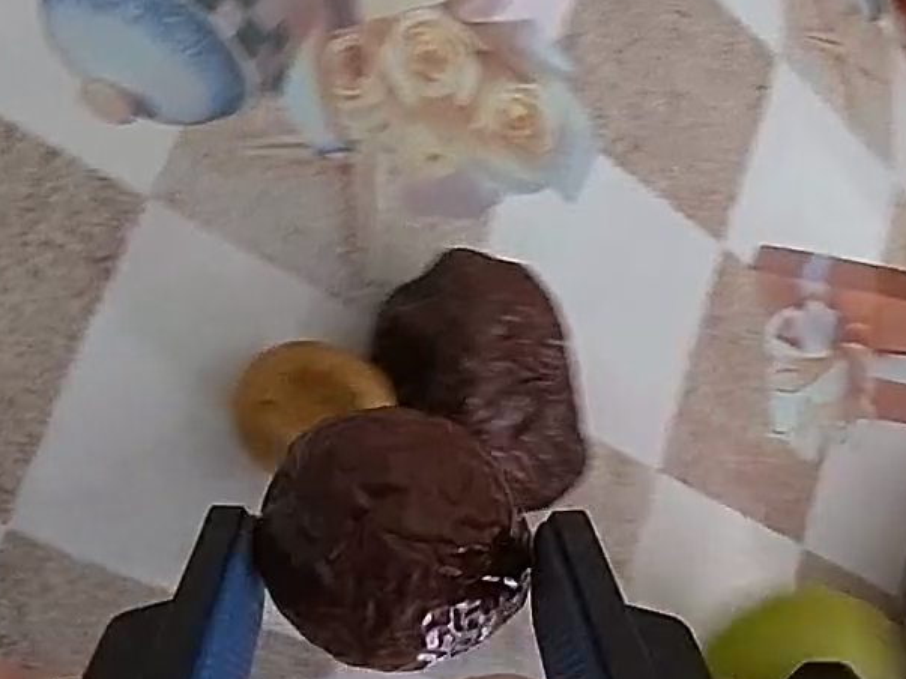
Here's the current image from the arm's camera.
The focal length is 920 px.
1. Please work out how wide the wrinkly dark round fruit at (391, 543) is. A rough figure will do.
About 3cm.
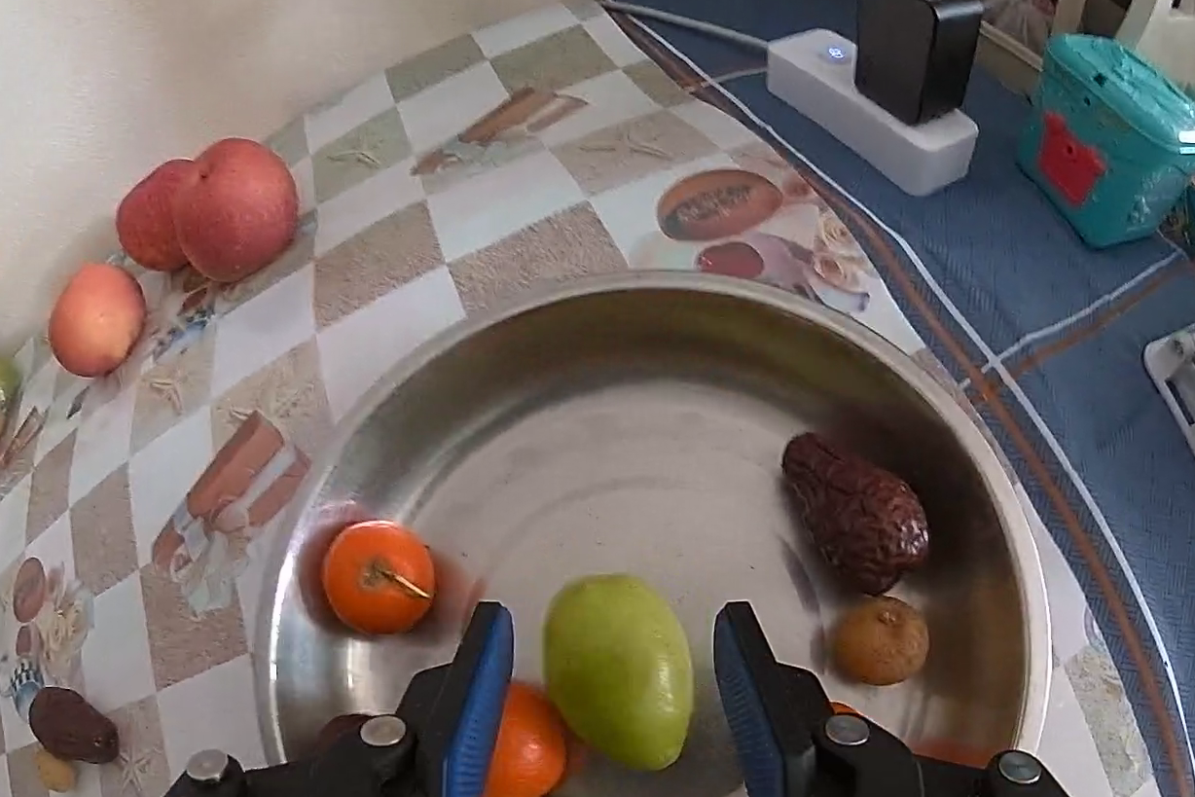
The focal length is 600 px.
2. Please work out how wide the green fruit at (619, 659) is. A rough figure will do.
About 4cm.
